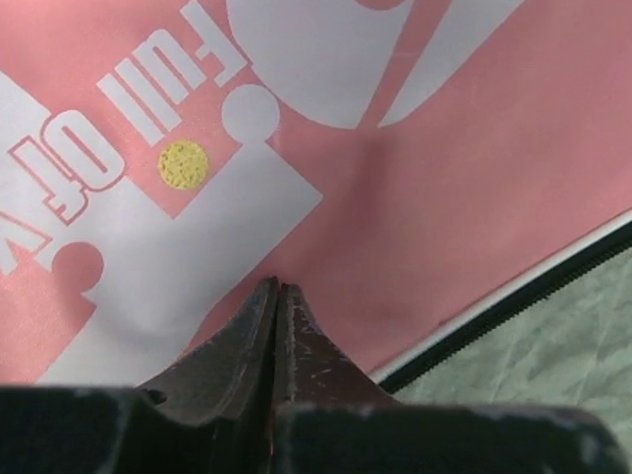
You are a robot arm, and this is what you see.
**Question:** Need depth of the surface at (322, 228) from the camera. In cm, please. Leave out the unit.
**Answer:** 15.8

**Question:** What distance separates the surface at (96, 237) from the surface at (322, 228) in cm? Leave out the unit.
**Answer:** 6.0

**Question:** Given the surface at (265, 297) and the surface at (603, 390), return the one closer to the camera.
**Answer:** surface at (265, 297)

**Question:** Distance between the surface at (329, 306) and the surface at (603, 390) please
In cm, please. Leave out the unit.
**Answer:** 12.1

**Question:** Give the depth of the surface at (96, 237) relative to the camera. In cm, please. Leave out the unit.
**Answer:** 14.7

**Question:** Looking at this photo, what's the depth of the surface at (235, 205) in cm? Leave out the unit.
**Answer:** 15.1

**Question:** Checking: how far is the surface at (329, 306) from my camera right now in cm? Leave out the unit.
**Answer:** 16.5

